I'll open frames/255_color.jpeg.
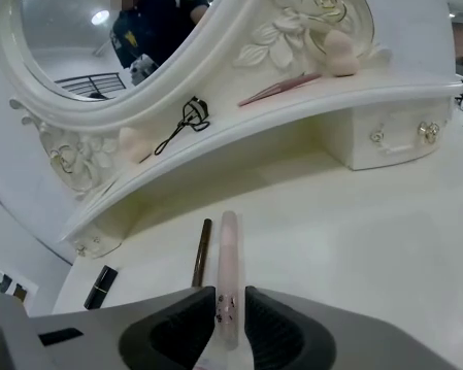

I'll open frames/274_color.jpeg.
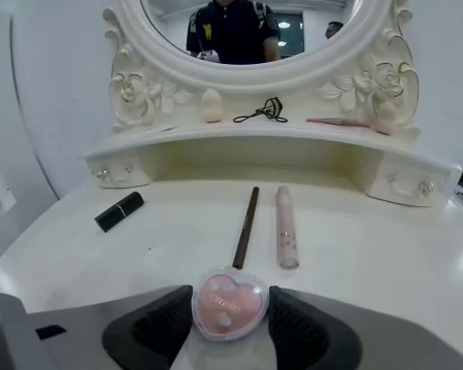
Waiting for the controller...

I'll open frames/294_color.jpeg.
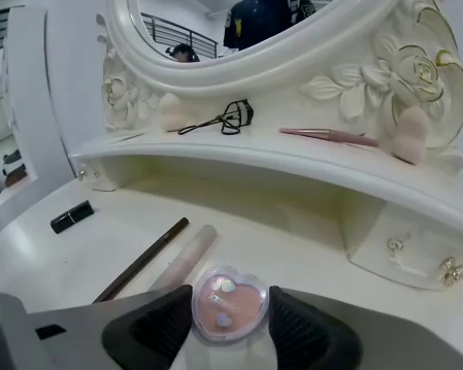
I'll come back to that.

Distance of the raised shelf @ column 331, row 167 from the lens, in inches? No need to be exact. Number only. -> 3
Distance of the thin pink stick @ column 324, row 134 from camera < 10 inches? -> yes
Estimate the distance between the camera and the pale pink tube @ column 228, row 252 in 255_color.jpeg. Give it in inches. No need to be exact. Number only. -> 5
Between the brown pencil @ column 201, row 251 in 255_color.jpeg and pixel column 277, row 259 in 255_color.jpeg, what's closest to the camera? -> pixel column 277, row 259 in 255_color.jpeg
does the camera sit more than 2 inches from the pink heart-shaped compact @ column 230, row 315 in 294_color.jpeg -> yes
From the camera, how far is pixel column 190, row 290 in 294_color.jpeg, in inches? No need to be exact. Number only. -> 3
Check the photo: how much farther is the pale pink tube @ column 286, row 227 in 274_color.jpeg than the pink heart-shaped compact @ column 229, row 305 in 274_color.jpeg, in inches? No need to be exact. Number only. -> 3
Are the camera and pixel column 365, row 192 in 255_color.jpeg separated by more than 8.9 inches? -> no
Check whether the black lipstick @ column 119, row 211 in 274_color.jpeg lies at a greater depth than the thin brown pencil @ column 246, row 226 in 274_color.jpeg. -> yes
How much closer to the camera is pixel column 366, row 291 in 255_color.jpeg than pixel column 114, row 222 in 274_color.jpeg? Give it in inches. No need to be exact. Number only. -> 5
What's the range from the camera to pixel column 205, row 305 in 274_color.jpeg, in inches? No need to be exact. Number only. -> 3
